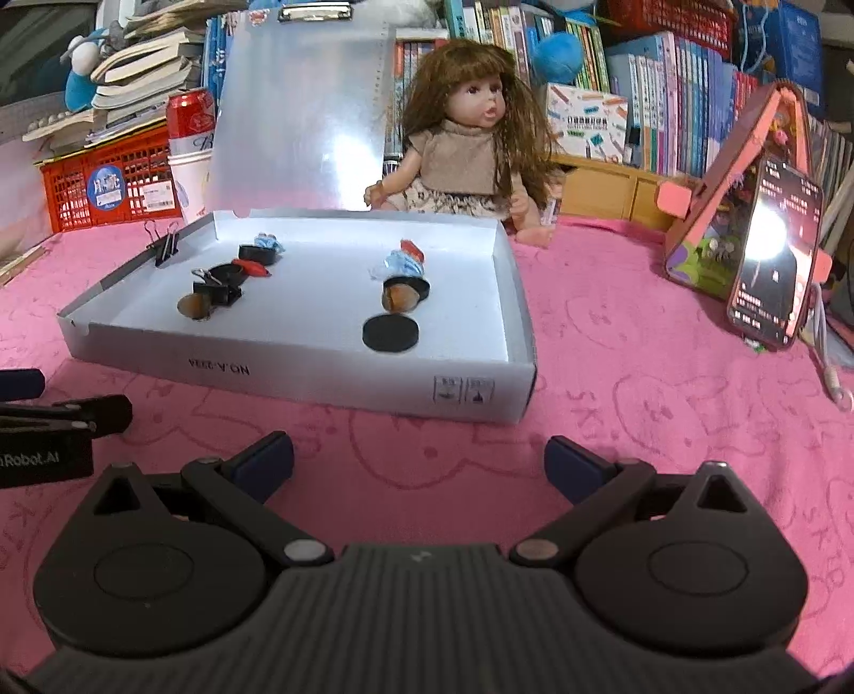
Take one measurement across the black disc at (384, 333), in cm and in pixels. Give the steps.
True size: about 3.4 cm
Edge pixels: (362, 333), (419, 333)
Size in the image = 419 - 362 = 57 px
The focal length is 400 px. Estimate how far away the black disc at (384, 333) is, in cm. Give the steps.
Distance from the camera = focal length * true size / size in the image = 400 * 3.4 / 57 = 23.9 cm
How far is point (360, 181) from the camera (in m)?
0.44
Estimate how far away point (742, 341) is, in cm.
26.6
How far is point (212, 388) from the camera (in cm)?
19.3
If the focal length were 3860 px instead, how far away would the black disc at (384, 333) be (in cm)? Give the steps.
Distance from the camera = focal length * true size / size in the image = 3860 * 3.4 / 57 = 230.2 cm
